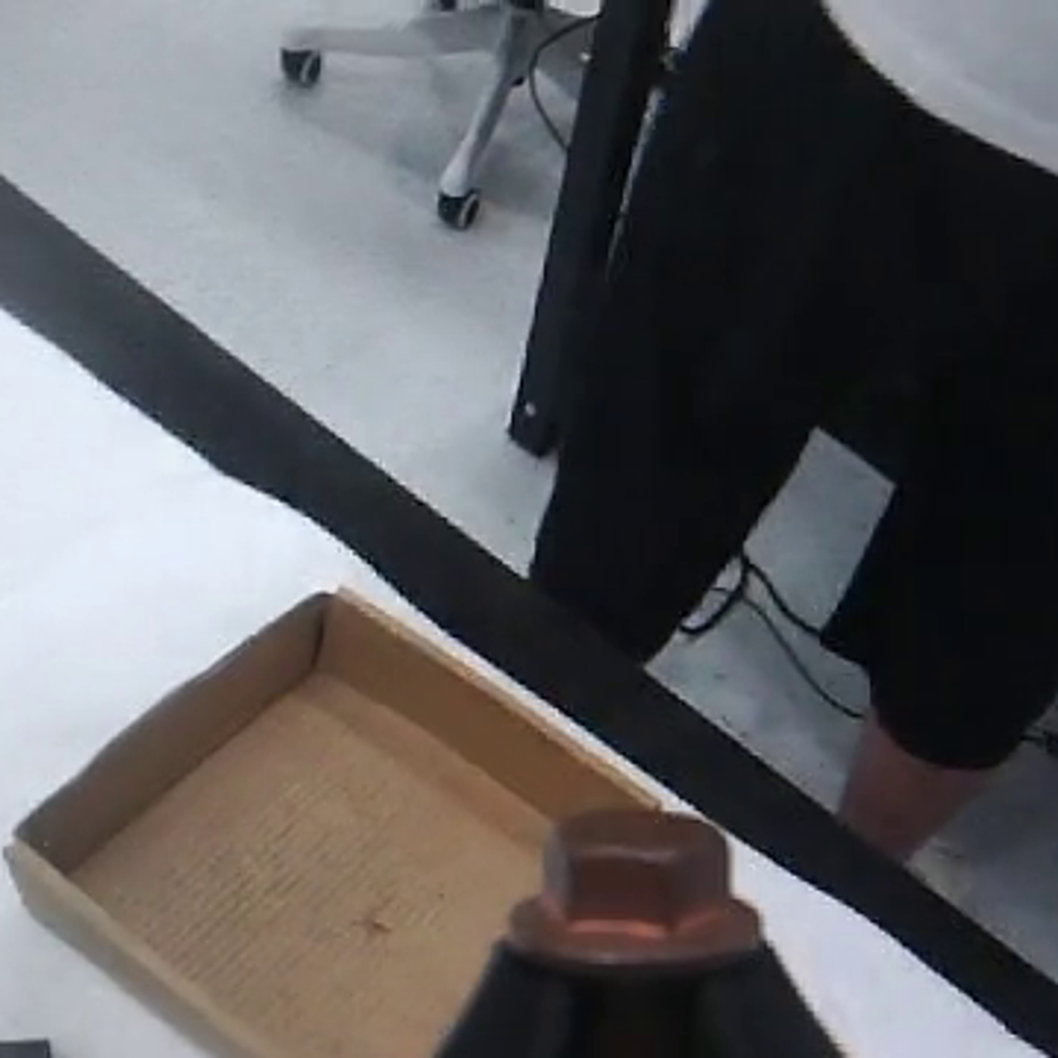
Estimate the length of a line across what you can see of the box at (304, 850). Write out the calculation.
Physical size ≈ 16.1 cm
Edge pixels: (166, 1018), (462, 661)
Apparent size = √((462 − 166)² + (1018 − 661)²) = 464 px
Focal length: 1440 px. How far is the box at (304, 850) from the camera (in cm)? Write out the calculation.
Depth = focal length × physical size ÷ apparent size = 1440 × 16.1 ÷ 464 = 50.0 cm
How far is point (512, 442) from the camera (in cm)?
167.1
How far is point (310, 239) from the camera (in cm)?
181.8
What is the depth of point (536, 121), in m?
2.06
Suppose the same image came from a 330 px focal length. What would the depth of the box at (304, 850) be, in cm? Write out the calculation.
Depth = focal length × physical size ÷ apparent size = 330 × 16.1 ÷ 464 = 11.5 cm
